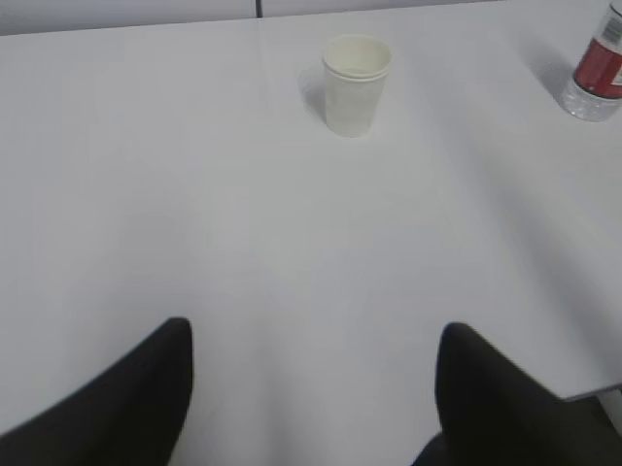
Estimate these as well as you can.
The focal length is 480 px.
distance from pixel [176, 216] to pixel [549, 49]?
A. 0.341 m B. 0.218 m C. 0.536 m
C
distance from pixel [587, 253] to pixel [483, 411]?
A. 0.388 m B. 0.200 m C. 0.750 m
A
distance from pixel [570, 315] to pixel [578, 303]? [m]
0.015 m
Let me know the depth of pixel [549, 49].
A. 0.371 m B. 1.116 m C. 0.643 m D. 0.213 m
C
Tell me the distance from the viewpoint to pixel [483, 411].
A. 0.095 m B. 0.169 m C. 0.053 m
A
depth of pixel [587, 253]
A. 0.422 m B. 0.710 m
A
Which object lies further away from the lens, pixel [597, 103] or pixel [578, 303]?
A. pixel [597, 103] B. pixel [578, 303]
A
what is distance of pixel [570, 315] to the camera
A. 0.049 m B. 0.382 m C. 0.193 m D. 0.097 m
B
